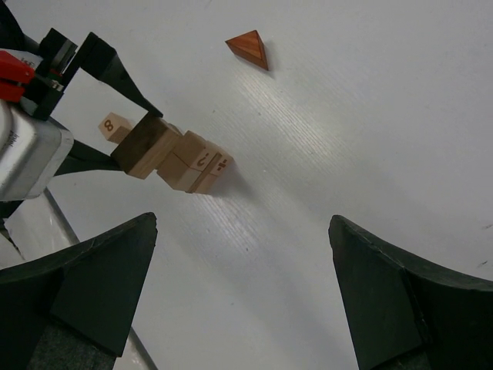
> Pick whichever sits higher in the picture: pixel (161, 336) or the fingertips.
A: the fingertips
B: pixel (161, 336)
A: the fingertips
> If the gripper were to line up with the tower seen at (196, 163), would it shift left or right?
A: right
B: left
B: left
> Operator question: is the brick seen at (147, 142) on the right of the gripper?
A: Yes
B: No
B: No
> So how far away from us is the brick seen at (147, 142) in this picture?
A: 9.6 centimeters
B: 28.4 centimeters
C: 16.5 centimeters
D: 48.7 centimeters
B: 28.4 centimeters
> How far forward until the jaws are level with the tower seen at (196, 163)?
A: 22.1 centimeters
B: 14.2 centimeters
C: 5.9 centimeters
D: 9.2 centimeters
B: 14.2 centimeters
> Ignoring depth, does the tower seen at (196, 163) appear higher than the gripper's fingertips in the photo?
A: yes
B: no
A: yes
